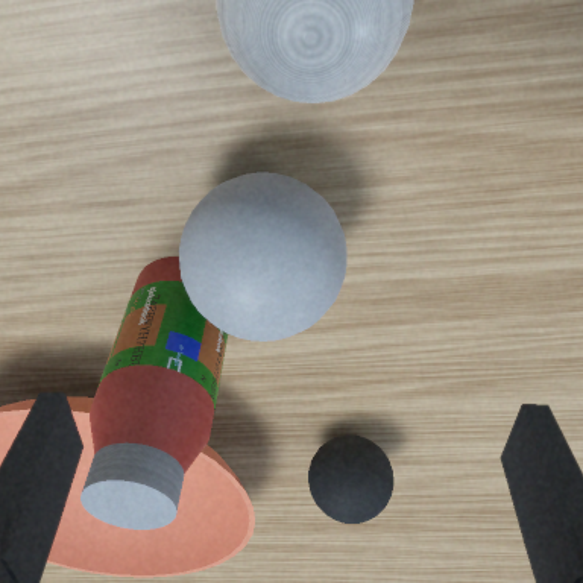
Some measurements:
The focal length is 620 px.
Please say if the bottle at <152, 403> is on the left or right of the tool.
Left
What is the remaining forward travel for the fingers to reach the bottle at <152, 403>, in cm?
4.8cm
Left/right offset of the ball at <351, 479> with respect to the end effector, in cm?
Right 3.0cm
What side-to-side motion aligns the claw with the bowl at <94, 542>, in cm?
Left 11.8cm
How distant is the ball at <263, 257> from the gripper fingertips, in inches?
2.7in
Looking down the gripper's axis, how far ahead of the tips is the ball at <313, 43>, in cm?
6.6cm
